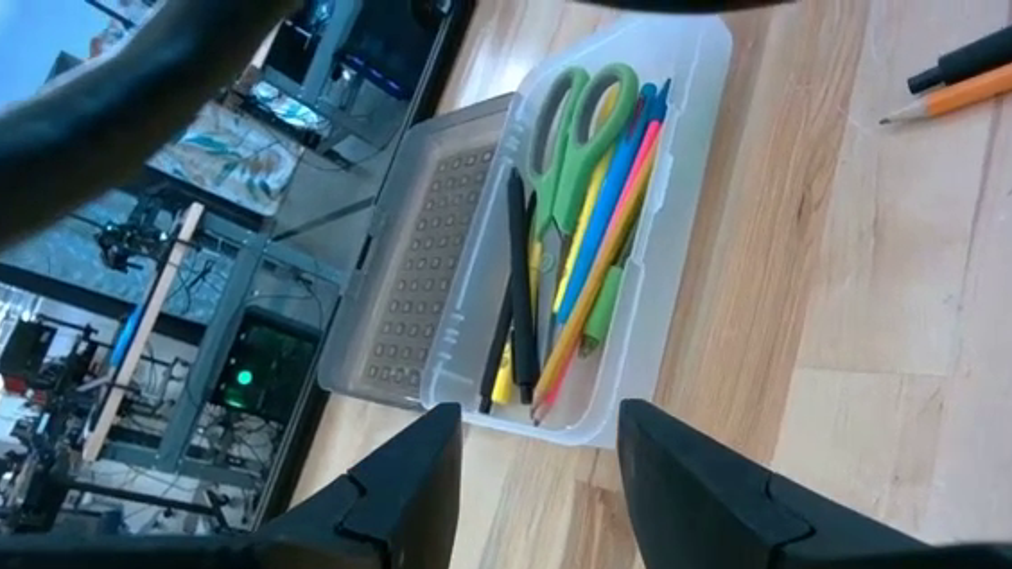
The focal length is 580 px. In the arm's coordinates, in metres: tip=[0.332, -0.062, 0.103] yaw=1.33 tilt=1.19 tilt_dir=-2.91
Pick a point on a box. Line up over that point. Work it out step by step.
Box: pixel (675, 133)
Going straight down, the gripper lands at: (821, 546)
Gap right in the picture ≈ 0.010 m, ignoring height (the point only appears left of the landing spot because of the viewpoint)
Gap up in the picture ≈ 0.154 m
Picture right, in the arm's axes = (cos(yaw), sin(yaw)) = (cos(1.33), sin(1.33)) = (0.238, 0.971)
Picture up, in the arm's axes = (-sin(yaw), cos(yaw)) = (-0.971, 0.238)
Move = gap right × picture right + gap up × picture up = 0.010 × (0.238, 0.971) + 0.154 × (-0.971, 0.238) = (-0.147, 0.046) m
Target = tip + move = (0.332, -0.062) + (-0.147, 0.046) = (0.185, -0.016) m
Distance to move = √((-0.147)² + 0.046²) = 0.154 m
Lined up before the move (within 0.02 m)? 0.154 ≥ 0.02, so no
